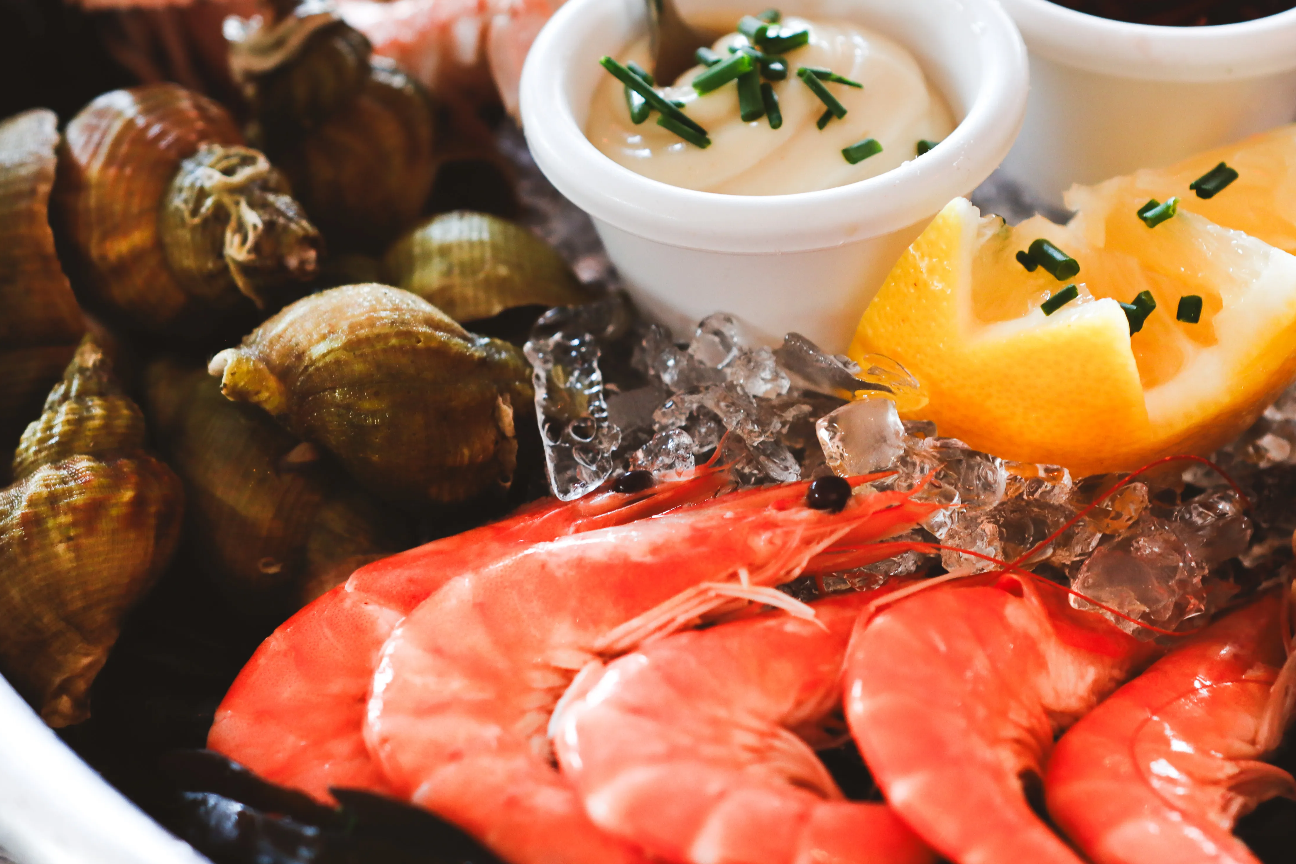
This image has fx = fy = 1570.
Input: The red shrimp at (559, 630) to the white ceramic ramekin at (800, 228), how far in inches?
Output: 2.3
Input: What depth does the camera see the white ceramic ramekin at (800, 228) at in inches?
Output: 7.8
